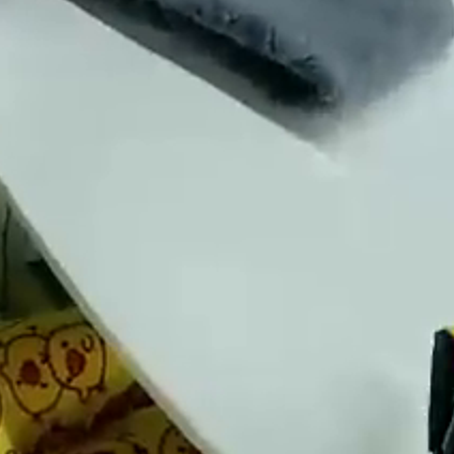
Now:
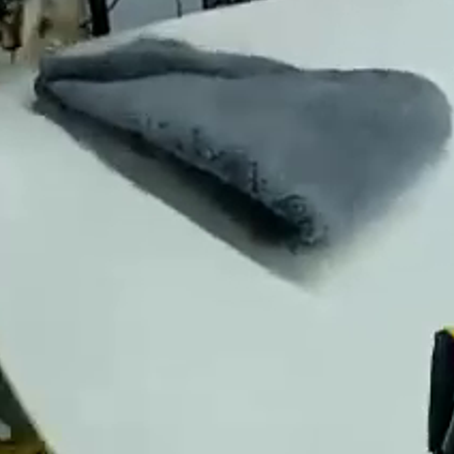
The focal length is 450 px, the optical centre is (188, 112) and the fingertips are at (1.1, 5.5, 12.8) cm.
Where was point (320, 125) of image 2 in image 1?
[331, 7]
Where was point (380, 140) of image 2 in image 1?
[388, 27]
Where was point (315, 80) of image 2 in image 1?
out of view
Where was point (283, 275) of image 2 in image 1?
[300, 135]
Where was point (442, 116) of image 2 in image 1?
[447, 14]
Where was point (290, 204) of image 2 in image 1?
[307, 65]
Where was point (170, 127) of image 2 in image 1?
out of view
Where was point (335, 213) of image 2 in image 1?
[349, 82]
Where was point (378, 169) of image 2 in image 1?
[388, 51]
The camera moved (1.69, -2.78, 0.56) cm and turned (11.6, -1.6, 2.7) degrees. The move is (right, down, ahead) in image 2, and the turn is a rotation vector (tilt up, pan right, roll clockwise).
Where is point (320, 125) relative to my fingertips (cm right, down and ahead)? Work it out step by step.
Match in image 1: (331, 7)
Lens distortion: too large to triangulate
Estimated depth ≈ 28.5 cm
Right of the camera ≈ 8.6 cm
Down from the camera ≈ 0.8 cm
From the fingertips = (right, down, depth) − fingertips = (8.6, 0.8, 28.5) − (1.1, 5.5, 12.8) = (7.5, -4.7, 15.7) cm
Between the fingers? no
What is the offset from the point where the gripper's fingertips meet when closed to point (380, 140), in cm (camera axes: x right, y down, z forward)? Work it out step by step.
Match in image 1: (388, 27)
Lens distortion: too large to triangulate
Estimated depth ≈ 27.1 cm
Right of the camera ≈ 12.3 cm
Down from the camera ≈ 1.8 cm
From the fingertips = (right, down, depth) − fingertips = (12.3, 1.8, 27.1) − (1.1, 5.5, 12.8) = (11.2, -3.7, 14.3) cm
Between the fingers? no
